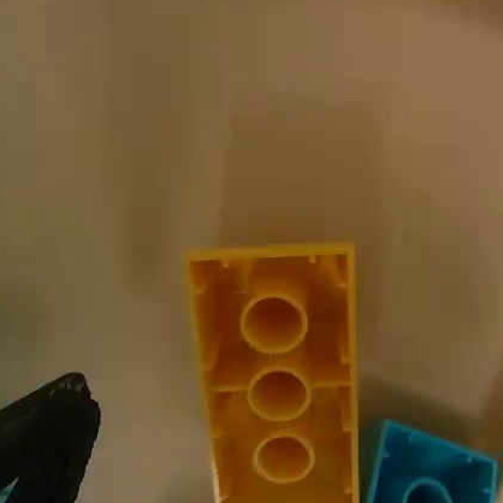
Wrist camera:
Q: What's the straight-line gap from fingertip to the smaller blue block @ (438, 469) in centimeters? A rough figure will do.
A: Approx. 5 cm
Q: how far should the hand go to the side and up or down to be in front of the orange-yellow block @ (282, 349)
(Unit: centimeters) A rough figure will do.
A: Left 1 cm, up 1 cm
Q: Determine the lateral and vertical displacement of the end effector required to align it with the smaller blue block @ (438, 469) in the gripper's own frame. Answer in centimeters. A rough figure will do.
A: Right 3 cm, down 3 cm
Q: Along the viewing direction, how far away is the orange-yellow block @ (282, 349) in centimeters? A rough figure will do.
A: Approx. 9 cm
